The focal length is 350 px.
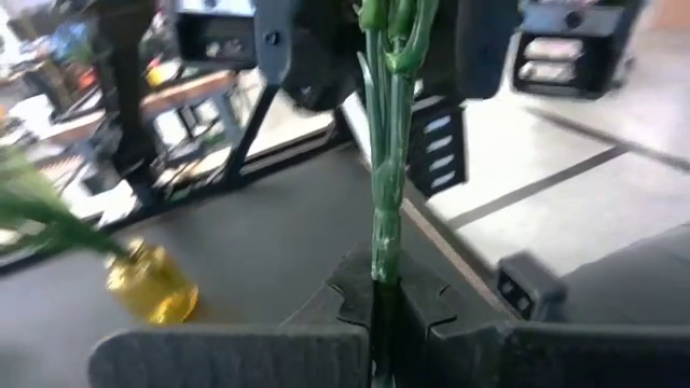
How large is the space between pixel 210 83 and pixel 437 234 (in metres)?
1.529

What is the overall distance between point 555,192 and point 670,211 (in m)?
0.416

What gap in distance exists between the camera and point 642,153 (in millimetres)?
1753

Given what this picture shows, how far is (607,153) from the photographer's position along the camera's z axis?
71.51 inches

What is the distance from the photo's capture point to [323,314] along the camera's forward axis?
2.44 inches

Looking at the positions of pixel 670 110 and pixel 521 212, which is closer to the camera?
pixel 521 212

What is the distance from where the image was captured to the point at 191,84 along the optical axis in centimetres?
159.9

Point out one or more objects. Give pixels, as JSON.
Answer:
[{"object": "green stem", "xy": [387, 204]}]

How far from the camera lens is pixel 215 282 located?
0.428m

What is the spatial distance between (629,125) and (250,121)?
7.428ft

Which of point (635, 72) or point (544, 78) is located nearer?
point (544, 78)

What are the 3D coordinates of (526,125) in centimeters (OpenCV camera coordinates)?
(116.1, -46.4, 224.9)

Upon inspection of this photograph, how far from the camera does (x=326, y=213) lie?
48.9 centimetres

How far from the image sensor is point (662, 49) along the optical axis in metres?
2.664

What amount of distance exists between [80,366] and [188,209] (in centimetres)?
27.8

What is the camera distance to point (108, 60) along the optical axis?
472 millimetres

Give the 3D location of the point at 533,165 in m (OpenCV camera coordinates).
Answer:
(1.008, -0.172, 1.885)

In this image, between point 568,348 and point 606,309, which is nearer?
point 568,348
